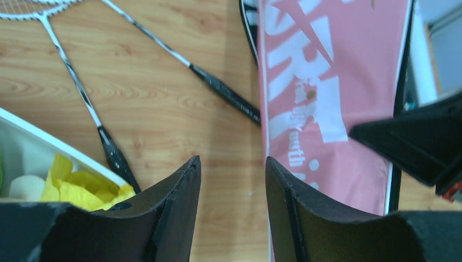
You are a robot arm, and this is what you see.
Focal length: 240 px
The pink bag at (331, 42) is located 8.2 inches from the end effector's fingertips.
The camera sees the racket handle at (116, 160) at a depth of 13.9 inches.
To line the gripper up with the racket handle at (116, 160), it needs to move 7.0 inches to the left.
